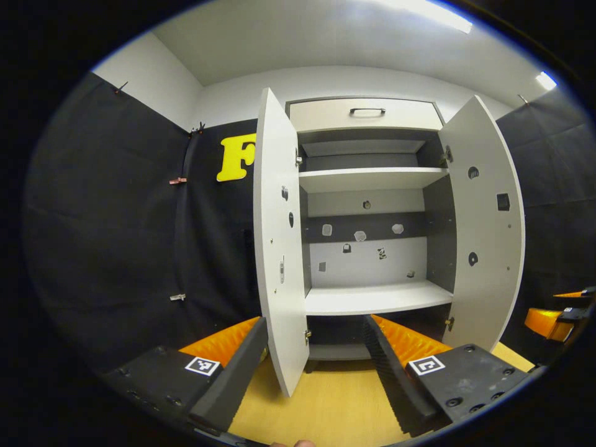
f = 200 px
Is the shoe cabinet at (368, 212) farther from the camera than the surface at (215, 160), or is it the other way around?
Answer: The surface at (215, 160) is more distant.
Which one's further back, the surface at (166, 216) or the surface at (395, 176)?
Answer: I think the surface at (166, 216).
Is the gap between the camera and the surface at (403, 343) smaller than 15 cm? Answer yes or no.
Answer: Yes.
Report the depth value at the surface at (338, 285). (Unit: centimetres)
Answer: 79.9 cm, roughly.
Seen from the camera, which is farther off, the surface at (155, 202) or the surface at (423, 101)?
Answer: Probably the surface at (155, 202).
Tell me the distance between the surface at (215, 160) and the shoe cabinet at (368, 212). (Unit: centimetres)
Answer: Estimated: 88.0 cm.
